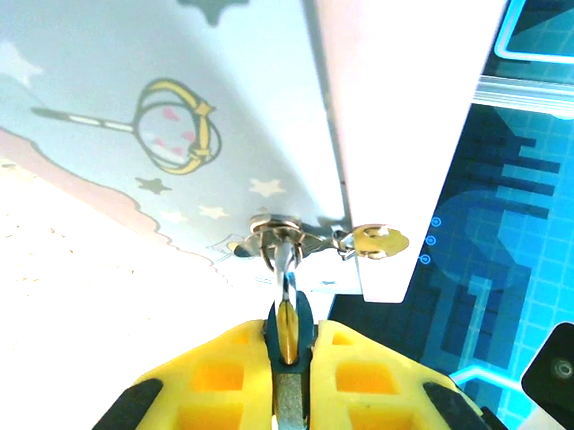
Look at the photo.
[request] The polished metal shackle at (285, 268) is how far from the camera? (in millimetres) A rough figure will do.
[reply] approx. 74 mm
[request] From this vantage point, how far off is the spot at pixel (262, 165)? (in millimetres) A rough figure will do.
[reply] approx. 56 mm
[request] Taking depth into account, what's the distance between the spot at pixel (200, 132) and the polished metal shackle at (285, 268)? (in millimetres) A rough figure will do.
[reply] approx. 35 mm
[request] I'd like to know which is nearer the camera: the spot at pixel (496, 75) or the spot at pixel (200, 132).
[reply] the spot at pixel (200, 132)
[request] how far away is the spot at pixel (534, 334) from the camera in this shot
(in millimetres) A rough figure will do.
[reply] approx. 567 mm
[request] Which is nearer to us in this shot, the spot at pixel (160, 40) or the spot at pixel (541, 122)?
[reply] the spot at pixel (160, 40)
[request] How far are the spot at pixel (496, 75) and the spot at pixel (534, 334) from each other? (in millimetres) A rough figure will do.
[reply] approx. 464 mm
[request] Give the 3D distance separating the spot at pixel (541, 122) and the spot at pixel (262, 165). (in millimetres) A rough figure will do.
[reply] approx. 766 mm
